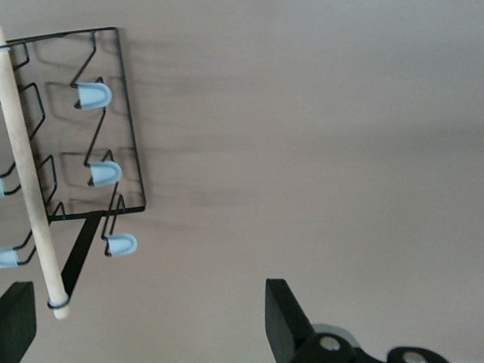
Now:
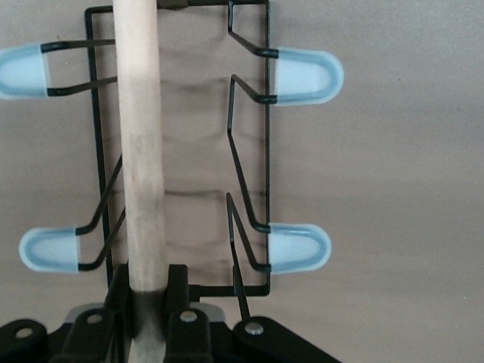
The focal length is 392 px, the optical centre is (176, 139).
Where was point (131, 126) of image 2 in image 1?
[10, 126]
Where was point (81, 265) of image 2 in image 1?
[5, 193]
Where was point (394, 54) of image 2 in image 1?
[201, 57]
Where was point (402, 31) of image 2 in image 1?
[204, 42]
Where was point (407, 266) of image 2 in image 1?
[228, 187]
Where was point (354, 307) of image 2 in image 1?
[199, 215]
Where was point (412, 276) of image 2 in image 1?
[232, 193]
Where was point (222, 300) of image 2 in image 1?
[116, 219]
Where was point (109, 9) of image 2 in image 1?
[18, 38]
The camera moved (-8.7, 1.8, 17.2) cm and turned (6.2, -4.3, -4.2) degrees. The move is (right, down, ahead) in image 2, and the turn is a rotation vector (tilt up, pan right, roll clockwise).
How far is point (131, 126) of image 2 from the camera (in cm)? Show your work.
In image 1: (10, 126)
Lens distortion: small
With the camera's turn undone = (10, 126) rotated by (-6.2, 4.3, 4.2) degrees = (43, 157)
Parallax in x = 43 − 131 = -88 px
Pixels from centre = 43 − 176 = -133 px
Depth = (focal length × move right − pixels from centre × move ahead) / parallax = (392 × (-8.7) − (-133) × 17.2) / (-88) = (-3410.4 − (-2287.6)) / (-88) = -1122.8 / (-88) = 12.8 cm
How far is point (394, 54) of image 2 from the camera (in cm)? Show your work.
In image 1: (201, 57)
Lens distortion: small
With the camera's turn undone = (201, 57) rotated by (-6.2, 4.3, 4.2) degrees = (234, 103)
Parallax in x = 234 − 394 = -160 px
Pixels from centre = 234 − 176 = 58 px
Depth = (focal length × move right − pixels from centre × move ahead) / parallax = (392 × (-8.7) − 58 × 17.2) / (-160) = (-3410.4 − 997.6) / (-160) = -4408 / (-160) = 27.6 cm
